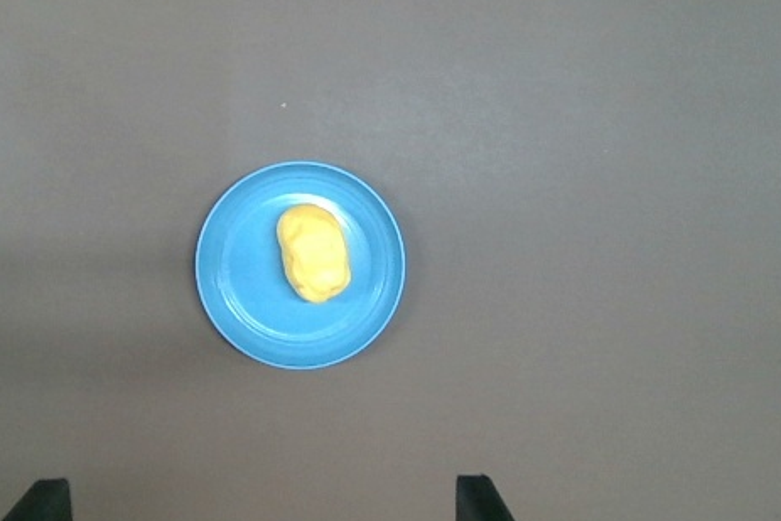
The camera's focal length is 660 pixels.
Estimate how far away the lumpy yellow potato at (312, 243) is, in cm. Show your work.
Actual size ≈ 9.1 cm
Edge pixels: (304, 204), (324, 301)
Size in the image = √((324 − 304)² + (301 − 204)²) = 99 px
Depth = focal length × actual size ÷ size in the image = 660 × 9.1 ÷ 99 = 60.7 cm
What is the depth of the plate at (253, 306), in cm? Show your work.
Actual size ≈ 19.9 cm
Edge pixels: (196, 265), (405, 265)
Size in the image = 405 − 196 = 209 px
Depth = focal length × actual size ÷ size in the image = 660 × 19.9 ÷ 209 = 62.8 cm
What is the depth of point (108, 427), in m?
0.654
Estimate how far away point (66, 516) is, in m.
0.148
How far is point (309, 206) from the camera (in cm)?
61.1
